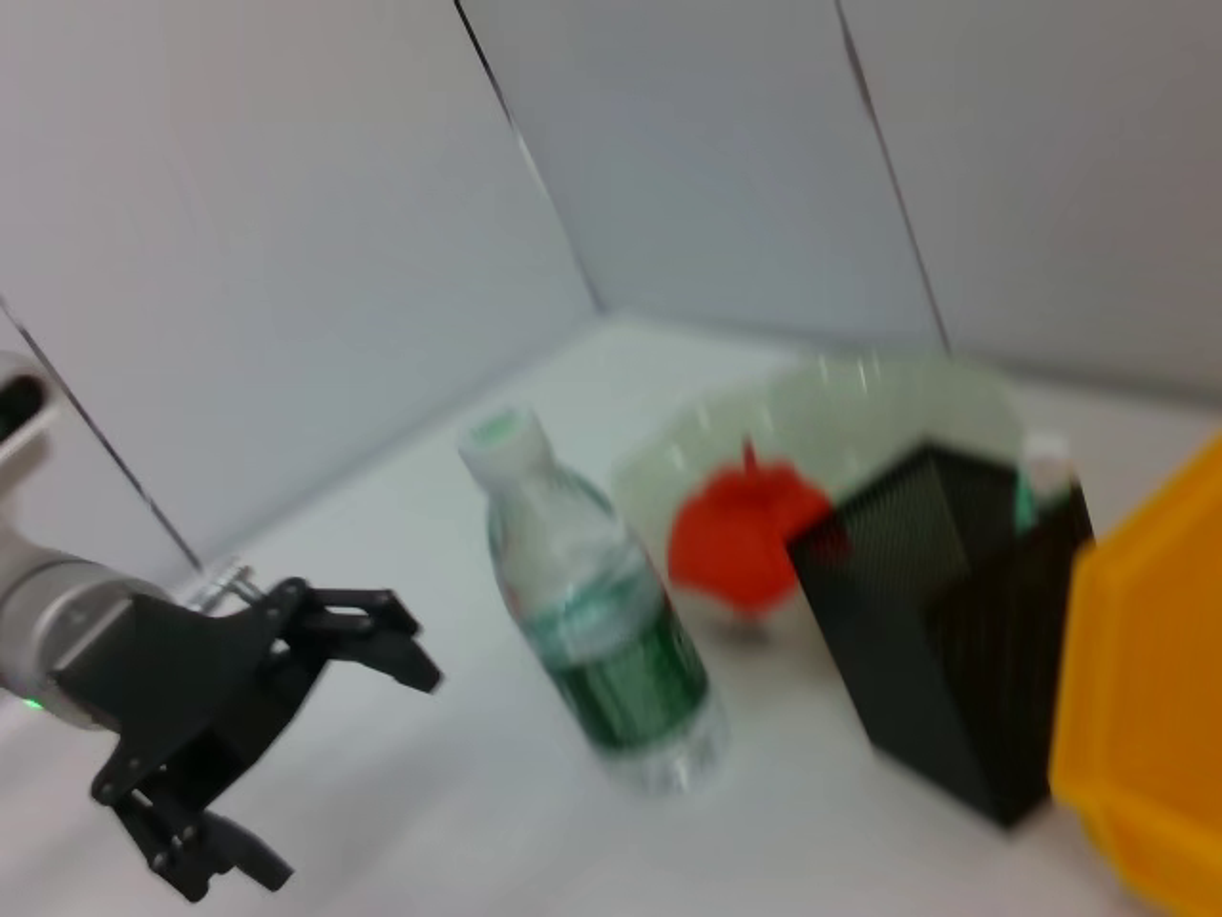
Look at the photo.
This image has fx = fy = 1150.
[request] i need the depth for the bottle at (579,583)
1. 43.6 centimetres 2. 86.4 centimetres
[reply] 1.
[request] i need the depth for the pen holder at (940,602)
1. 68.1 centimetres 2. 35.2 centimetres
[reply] 2.
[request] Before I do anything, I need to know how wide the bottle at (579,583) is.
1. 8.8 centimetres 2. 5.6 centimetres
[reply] 2.
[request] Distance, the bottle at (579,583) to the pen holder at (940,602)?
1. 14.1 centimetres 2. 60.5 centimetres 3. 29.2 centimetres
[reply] 1.
